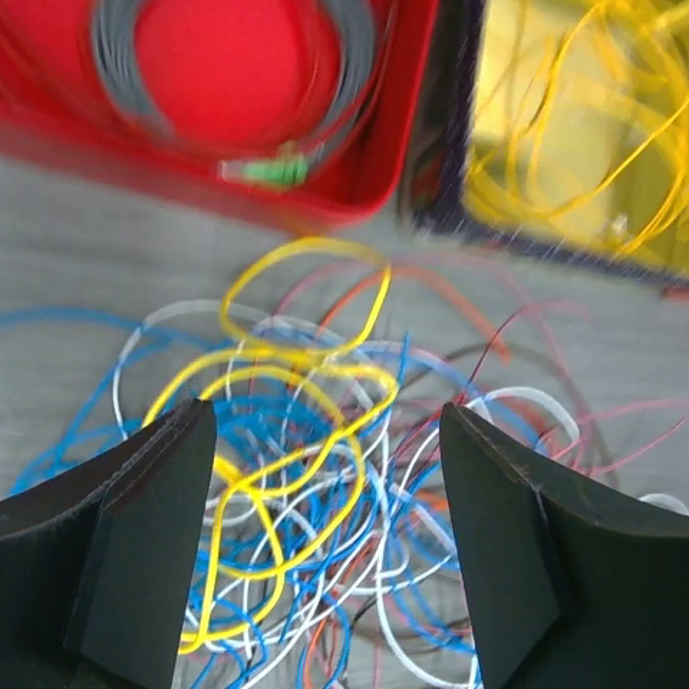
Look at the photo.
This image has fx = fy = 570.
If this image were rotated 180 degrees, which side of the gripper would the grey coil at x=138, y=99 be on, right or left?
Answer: Right.
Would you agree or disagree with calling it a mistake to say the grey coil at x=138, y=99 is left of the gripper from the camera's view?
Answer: Disagree.
